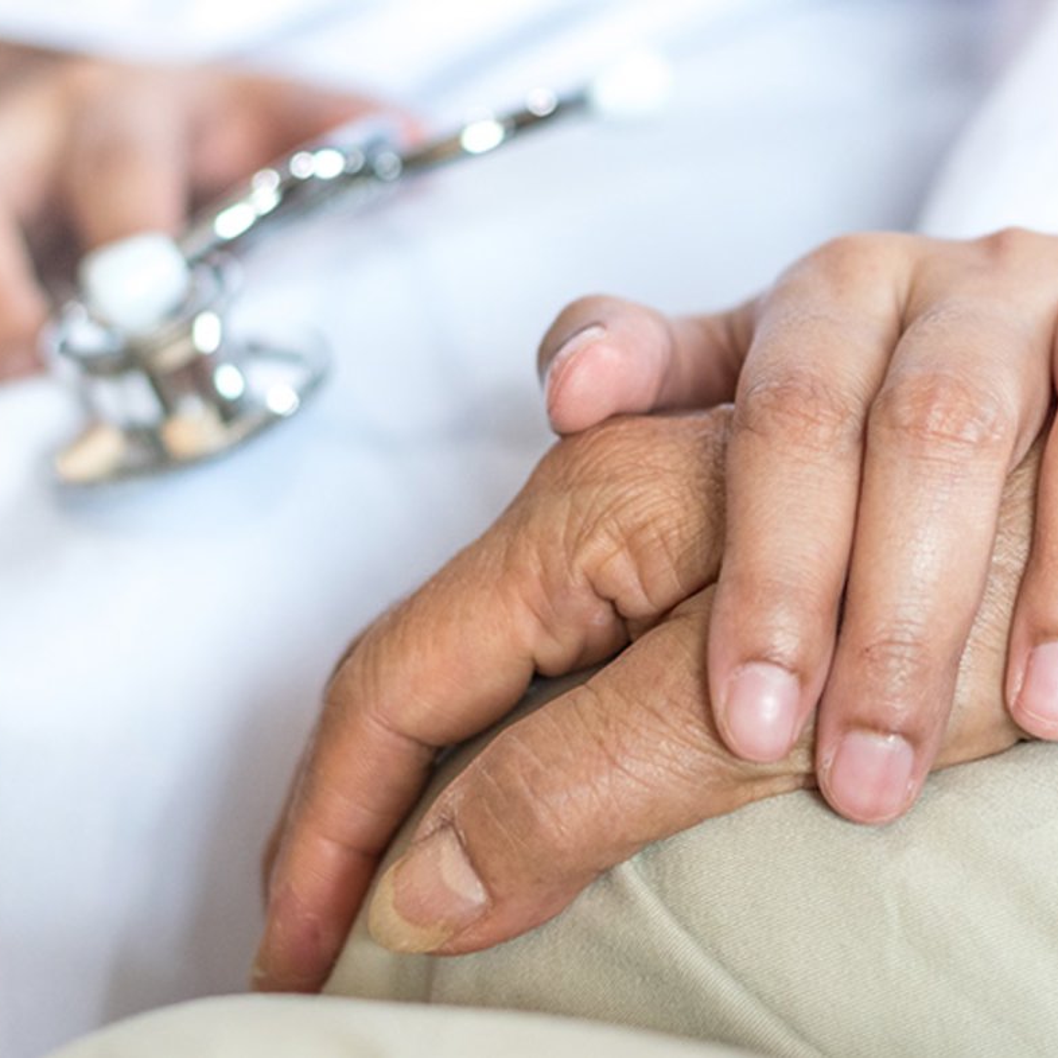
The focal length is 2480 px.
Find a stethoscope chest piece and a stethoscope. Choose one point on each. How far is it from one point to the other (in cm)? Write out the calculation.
Stethoscope chest piece: at (174, 384), depth ≈ 39.2 cm
Stethoscope: at (197, 279), depth ≈ 39.4 cm
Offset in the image plane ≈ 1.7 cm
Depth offset = 39.4 − 39.2 = 0.2 cm
Total distance = √(offset in the image plane² + depth offset²) = √(1.7² + 0.2²) = 1.7 cm
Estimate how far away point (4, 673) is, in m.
0.370
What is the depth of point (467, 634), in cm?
32.6
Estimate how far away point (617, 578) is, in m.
0.323
